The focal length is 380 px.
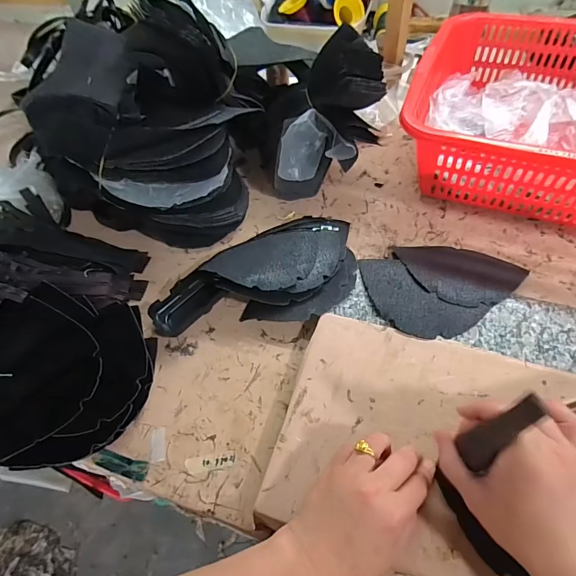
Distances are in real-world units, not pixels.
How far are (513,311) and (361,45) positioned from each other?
1.252 feet

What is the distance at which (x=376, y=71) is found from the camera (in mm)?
496

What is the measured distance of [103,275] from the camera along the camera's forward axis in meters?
0.480

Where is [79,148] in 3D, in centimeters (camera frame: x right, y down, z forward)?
(-25.5, -17.1, 47.3)

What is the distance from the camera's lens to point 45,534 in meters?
0.972

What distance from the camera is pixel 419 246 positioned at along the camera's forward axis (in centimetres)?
50.9

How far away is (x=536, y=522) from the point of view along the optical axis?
0.239 metres

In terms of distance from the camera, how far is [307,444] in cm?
35.4

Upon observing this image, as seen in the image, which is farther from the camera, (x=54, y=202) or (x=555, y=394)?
(x=54, y=202)

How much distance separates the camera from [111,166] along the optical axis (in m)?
0.483

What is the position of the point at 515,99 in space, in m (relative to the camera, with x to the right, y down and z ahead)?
(0.316, -0.261, 0.515)

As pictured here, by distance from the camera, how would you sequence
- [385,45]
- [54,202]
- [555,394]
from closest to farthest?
[555,394] → [54,202] → [385,45]

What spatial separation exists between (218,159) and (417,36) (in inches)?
23.34

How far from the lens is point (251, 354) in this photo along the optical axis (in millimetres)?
439

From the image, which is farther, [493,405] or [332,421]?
[332,421]

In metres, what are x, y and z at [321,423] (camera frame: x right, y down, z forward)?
(0.033, 0.133, 0.365)

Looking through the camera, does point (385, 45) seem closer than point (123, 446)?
No

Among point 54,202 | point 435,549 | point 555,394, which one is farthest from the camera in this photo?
point 54,202

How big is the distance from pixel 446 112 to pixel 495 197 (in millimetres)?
135

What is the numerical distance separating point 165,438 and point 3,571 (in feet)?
3.117

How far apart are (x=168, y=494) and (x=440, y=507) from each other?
248mm

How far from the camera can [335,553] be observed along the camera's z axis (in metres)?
0.264

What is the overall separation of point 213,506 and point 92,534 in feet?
2.814
